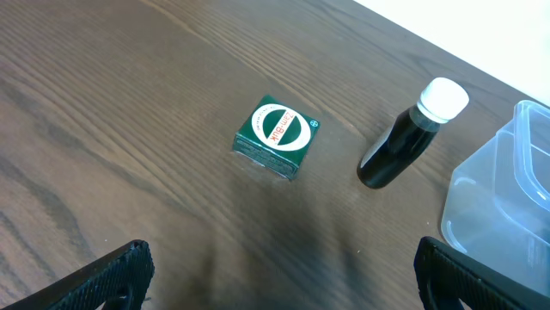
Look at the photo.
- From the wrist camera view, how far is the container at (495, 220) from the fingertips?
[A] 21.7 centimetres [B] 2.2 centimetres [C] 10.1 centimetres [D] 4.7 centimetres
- [A]
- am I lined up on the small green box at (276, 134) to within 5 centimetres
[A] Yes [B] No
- [A]
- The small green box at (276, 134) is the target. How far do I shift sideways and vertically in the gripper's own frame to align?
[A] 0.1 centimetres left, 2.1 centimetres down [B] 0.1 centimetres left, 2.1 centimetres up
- [A]
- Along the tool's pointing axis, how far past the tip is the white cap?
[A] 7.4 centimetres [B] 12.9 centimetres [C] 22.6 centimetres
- [B]
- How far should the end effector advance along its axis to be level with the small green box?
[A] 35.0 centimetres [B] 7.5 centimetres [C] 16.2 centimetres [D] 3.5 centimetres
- [C]
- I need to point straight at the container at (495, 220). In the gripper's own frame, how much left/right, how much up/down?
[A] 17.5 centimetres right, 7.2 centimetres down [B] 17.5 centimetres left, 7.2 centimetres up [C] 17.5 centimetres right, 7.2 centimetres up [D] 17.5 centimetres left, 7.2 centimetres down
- [A]
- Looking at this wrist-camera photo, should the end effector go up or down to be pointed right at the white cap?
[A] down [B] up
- [B]
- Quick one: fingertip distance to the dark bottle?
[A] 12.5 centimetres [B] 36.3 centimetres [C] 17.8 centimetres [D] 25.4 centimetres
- [C]
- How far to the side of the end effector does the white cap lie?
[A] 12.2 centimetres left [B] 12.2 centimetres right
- [B]
